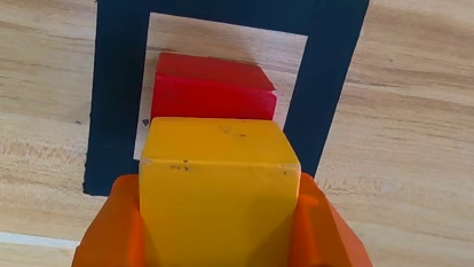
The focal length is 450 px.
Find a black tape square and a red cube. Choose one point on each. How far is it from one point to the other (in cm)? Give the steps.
Black tape square: pixel (124, 75), depth ~ 18.1 cm
Red cube: pixel (212, 86), depth ~ 14.3 cm
Gap across the image ~ 3.6 cm
Depth gap = 18.1 - 14.3 = 3.8 cm
Distance = sqrt(gap across the image**2 + depth gap**2) = sqrt(3.6**2 + 3.8**2) = 5.2 cm
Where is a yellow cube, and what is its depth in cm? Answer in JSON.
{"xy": [220, 190], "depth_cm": 11.3}
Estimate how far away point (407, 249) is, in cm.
22.2
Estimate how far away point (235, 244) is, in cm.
12.0
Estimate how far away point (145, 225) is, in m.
0.117
